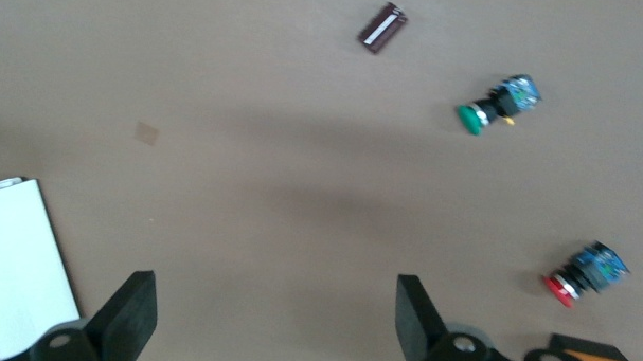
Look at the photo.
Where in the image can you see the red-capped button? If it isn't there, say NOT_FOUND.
(585, 270)
